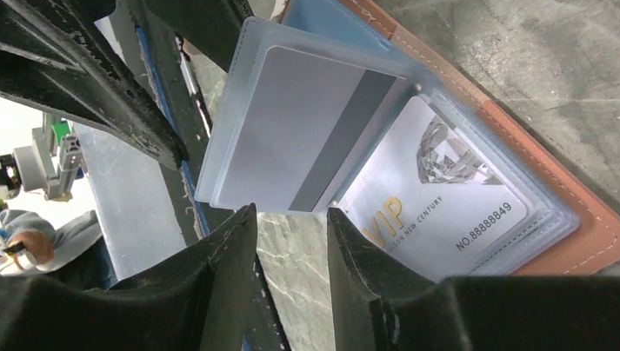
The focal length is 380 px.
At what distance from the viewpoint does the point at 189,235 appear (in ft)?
1.159

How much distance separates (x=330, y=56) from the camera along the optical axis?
0.116 m

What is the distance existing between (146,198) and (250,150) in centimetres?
34.7

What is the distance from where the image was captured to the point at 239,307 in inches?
4.33

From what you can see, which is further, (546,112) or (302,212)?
(302,212)

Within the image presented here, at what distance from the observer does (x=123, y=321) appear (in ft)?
0.149

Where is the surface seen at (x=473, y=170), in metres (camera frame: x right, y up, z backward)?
(0.052, 0.002, -0.120)

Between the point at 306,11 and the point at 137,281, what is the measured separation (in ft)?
0.433

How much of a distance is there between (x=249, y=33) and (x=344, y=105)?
0.041m

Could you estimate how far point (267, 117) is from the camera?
126 mm

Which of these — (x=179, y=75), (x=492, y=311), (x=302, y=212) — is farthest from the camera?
(x=179, y=75)

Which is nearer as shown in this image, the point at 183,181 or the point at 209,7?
the point at 209,7

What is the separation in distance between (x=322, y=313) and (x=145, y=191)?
0.291 meters

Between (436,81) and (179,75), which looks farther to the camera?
(179,75)

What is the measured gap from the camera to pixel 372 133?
0.486ft

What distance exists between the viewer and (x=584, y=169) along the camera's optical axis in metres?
0.112

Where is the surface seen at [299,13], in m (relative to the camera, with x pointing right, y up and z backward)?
(-0.005, 0.072, -0.166)

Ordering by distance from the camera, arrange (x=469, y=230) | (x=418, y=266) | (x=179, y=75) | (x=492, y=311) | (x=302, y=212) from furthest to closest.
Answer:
(x=179, y=75)
(x=302, y=212)
(x=418, y=266)
(x=469, y=230)
(x=492, y=311)

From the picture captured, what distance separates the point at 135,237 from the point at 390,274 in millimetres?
519

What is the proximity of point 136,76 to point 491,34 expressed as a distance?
33.8cm

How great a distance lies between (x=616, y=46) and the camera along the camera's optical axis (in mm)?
99

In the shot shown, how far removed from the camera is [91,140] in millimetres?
593

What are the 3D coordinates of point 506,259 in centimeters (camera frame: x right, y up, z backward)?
(6.2, -2.7, -12.1)
